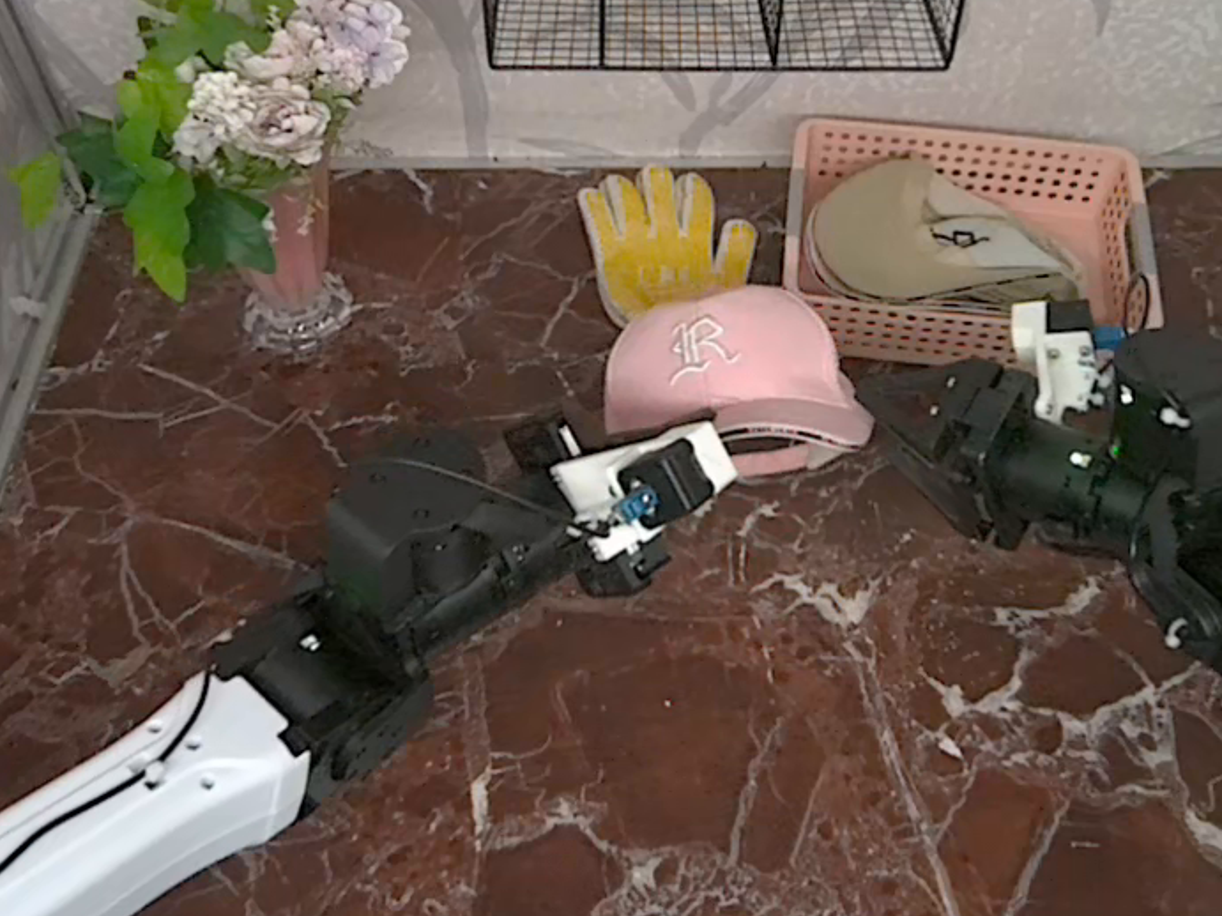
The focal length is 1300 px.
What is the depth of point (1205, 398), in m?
0.614
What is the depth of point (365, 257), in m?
1.169
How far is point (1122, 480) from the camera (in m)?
0.683
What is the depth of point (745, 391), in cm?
76.1
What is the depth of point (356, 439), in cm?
104.8
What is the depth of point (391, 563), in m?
0.555
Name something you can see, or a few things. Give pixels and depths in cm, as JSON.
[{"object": "purple white flower bouquet", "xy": [243, 82], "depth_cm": 85.2}, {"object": "pink glass vase", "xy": [299, 308], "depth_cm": 108.6}]
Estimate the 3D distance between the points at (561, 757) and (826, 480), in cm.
29.2
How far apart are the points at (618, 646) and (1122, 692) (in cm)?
35.5
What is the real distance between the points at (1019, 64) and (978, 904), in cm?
71.6
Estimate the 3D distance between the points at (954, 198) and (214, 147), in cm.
64.1
